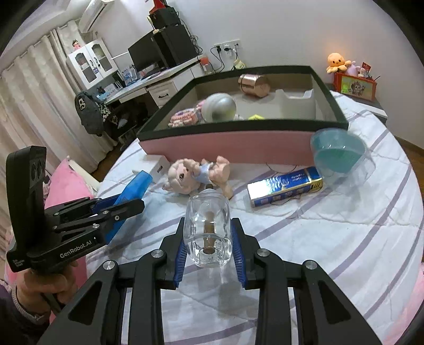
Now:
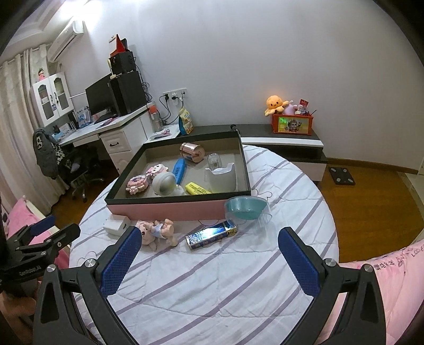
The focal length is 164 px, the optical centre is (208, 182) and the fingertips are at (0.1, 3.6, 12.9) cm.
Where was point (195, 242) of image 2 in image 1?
[262, 195]
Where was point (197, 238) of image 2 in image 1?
[264, 190]
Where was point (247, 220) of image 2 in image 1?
[335, 173]
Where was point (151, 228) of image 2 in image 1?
[195, 168]
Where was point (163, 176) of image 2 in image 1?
[217, 97]
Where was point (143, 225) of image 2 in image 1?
[183, 165]
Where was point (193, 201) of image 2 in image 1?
[263, 129]
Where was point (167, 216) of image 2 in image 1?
[220, 154]
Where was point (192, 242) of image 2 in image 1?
[256, 194]
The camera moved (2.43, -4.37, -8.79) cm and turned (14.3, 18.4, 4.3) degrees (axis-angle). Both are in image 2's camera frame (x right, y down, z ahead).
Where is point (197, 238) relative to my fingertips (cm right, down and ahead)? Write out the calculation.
Match in image 1: (264, 190)
Lens distortion: too large to triangulate
Depth ≈ 24.1 cm
Right of the camera ≈ -1.8 cm
Down from the camera ≈ 8.7 cm
Offset = (right, down, depth) - fingertips = (-1.8, 8.7, 24.1) - (0.1, 3.6, 12.9) = (-1.9, 5.1, 11.2) cm
Between the fingers? no
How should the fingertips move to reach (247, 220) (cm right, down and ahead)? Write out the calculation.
Match in image 1: (335, 173)
Lens distortion: too large to triangulate
Depth ≈ 26.6 cm
Right of the camera ≈ 6.5 cm
Down from the camera ≈ 6.5 cm
Offset = (right, down, depth) - fingertips = (6.5, 6.5, 26.6) - (0.1, 3.6, 12.9) = (6.4, 2.9, 13.7) cm
Between the fingers? no
